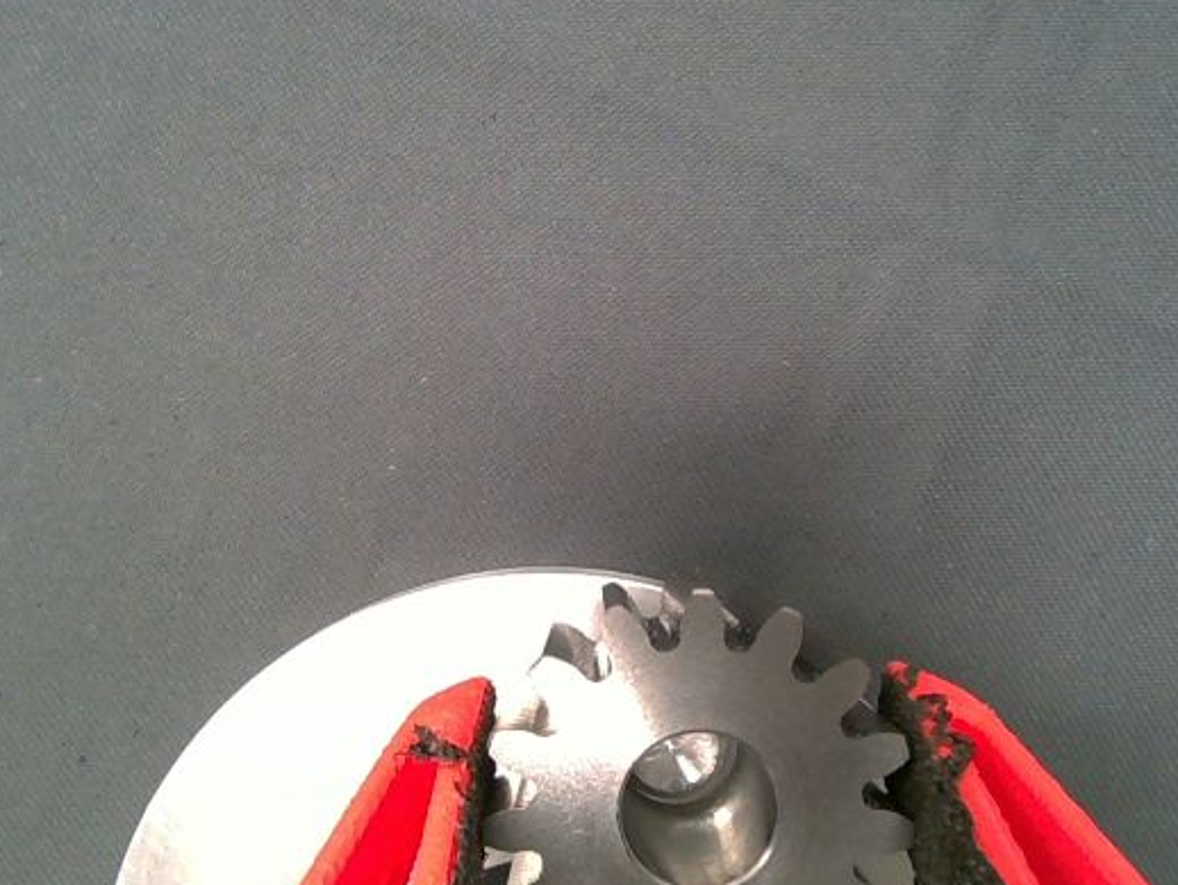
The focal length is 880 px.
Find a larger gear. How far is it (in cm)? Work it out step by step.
Location: (694, 813)
Edge pixels: (515, 802), (890, 813)
Span in the image = √((890 - 515)² + (813 - 802)²) = 375 px
Physical span ≈ 3.5 cm
Depth = focal length × physical span / span in the image = 880 × 3.5 / 375 = 8.2 cm
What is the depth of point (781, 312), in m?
0.14
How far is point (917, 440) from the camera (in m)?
0.14
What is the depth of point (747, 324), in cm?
13.8
